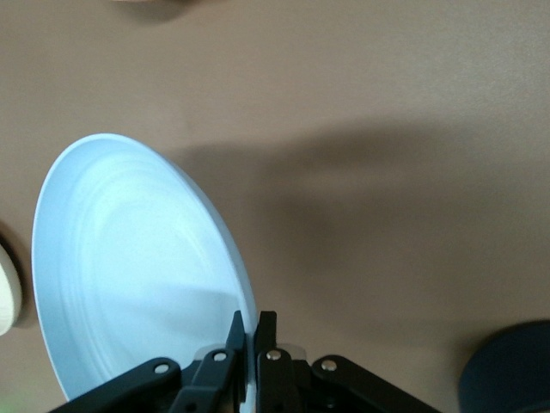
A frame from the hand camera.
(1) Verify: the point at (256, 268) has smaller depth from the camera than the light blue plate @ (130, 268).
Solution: No
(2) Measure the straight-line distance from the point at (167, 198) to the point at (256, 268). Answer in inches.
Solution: About 6.9 inches
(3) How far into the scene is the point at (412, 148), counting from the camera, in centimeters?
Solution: About 25.8 centimeters
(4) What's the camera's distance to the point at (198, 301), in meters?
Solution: About 0.189 meters
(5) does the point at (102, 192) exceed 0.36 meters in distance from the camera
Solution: No
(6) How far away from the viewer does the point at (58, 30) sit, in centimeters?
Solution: About 35.8 centimeters
